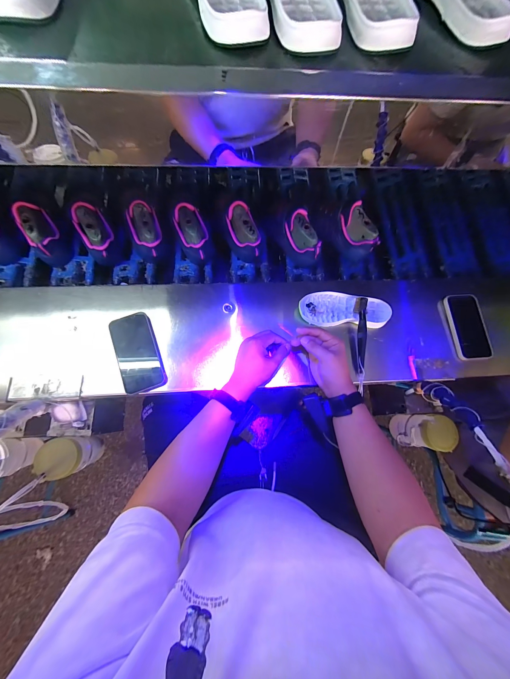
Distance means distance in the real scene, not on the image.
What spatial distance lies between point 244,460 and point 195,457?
224 mm

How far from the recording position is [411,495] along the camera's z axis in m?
0.379

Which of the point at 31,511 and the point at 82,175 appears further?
the point at 31,511

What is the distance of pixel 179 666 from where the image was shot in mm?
204

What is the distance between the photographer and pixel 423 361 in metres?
0.563

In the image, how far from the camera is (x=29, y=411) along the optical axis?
1.518ft

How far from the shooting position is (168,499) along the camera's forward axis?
1.189ft

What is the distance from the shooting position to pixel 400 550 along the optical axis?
1.110 ft

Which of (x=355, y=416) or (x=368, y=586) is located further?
(x=355, y=416)

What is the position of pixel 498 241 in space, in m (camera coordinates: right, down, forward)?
(0.711, -0.286, 0.744)

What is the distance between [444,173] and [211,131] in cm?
70.8

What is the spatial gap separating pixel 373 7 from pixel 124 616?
71.9cm

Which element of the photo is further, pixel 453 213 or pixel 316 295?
pixel 453 213

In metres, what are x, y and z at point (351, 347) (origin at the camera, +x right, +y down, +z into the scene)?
(0.219, 0.019, 0.579)

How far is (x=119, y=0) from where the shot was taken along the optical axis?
1.076 ft

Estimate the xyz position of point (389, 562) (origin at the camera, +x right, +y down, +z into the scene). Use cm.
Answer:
(18.1, 30.0, 34.2)

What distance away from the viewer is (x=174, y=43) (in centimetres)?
30.5

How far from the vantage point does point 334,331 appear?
0.578m

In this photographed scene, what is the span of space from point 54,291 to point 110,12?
471mm

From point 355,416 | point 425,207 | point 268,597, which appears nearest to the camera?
point 268,597

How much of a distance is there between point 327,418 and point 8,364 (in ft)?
2.126

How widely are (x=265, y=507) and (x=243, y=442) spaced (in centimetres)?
24.3

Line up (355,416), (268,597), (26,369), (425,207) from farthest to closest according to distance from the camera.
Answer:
(425,207), (26,369), (355,416), (268,597)
